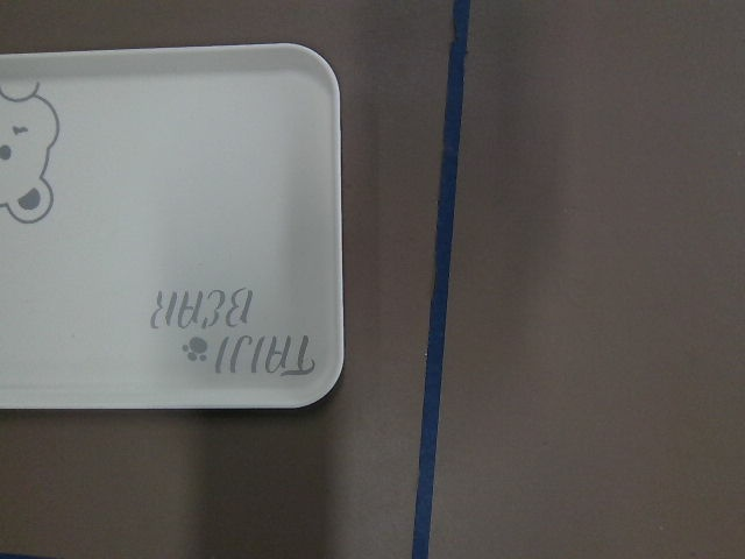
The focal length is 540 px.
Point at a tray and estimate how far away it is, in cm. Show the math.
Position in the image: (171, 175)
Edges: (171, 49), (171, 407)
Span in pixels = 407 - 49 = 358 px
Real span: about 22.5 cm
Distance = focal length * real span / span in pixels = 540 * 22.5 / 358 = 33.9 cm
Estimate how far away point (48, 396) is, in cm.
34.2
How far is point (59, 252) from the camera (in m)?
0.345
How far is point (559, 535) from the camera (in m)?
0.336
